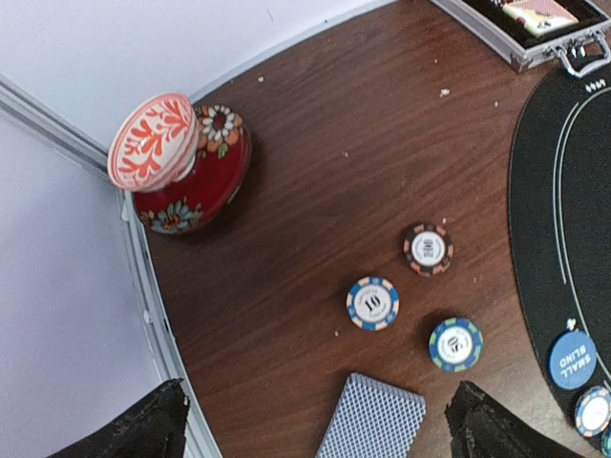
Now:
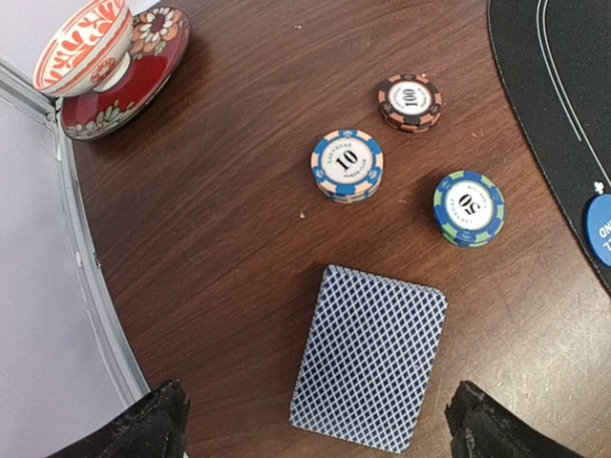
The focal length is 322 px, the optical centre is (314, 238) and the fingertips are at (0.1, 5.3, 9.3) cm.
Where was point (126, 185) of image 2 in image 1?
[198, 279]
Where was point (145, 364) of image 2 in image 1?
[210, 419]
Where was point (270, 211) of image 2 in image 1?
[314, 326]
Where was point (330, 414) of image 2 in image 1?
out of view
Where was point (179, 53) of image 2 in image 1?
[241, 167]
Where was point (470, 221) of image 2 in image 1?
[453, 357]
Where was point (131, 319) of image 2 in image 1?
[201, 383]
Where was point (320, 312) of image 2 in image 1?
[342, 404]
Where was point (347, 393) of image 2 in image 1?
[353, 457]
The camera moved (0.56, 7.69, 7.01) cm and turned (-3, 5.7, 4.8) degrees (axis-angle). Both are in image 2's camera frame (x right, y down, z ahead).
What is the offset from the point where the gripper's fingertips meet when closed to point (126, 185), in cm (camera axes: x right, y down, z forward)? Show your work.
Match in image 1: (198, 279)
Lens distortion: too large to triangulate
Estimated depth ≈ 22.0 cm
Right of the camera ≈ -14.7 cm
Down from the camera ≈ -4.1 cm
Offset = (right, down, depth) - fingertips = (-14.7, -4.1, 22.0) - (0.1, 5.3, 9.3) = (-14.8, -9.4, 12.7) cm
Between the fingers? no
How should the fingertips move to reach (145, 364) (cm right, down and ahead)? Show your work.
Match in image 1: (210, 419)
Lens distortion: too large to triangulate
Estimated depth ≈ 18.7 cm
Right of the camera ≈ -11.5 cm
Down from the camera ≈ 8.6 cm
Offset = (right, down, depth) - fingertips = (-11.5, 8.6, 18.7) - (0.1, 5.3, 9.3) = (-11.6, 3.3, 9.4) cm
Between the fingers? no
